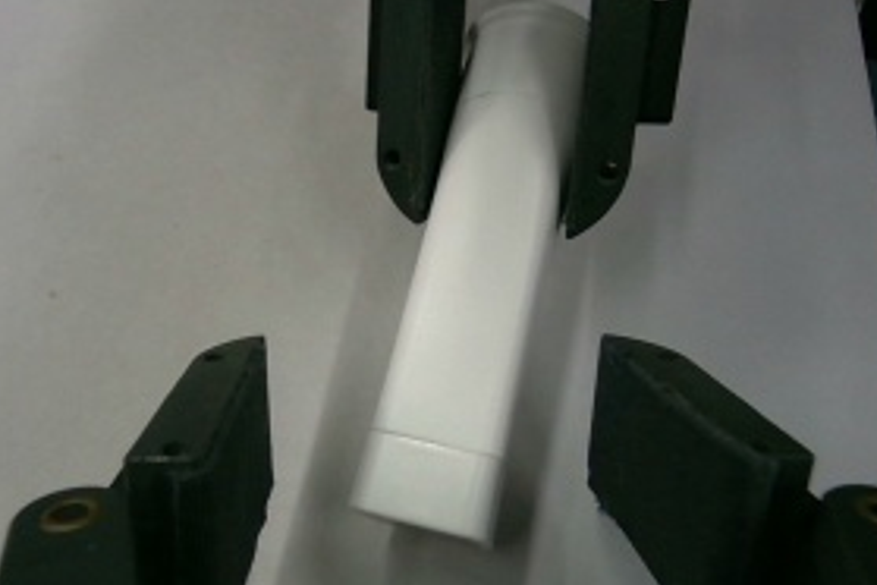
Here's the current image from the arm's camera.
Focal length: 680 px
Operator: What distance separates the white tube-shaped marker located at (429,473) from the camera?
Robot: around 10 centimetres
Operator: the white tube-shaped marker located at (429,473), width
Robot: around 2 centimetres
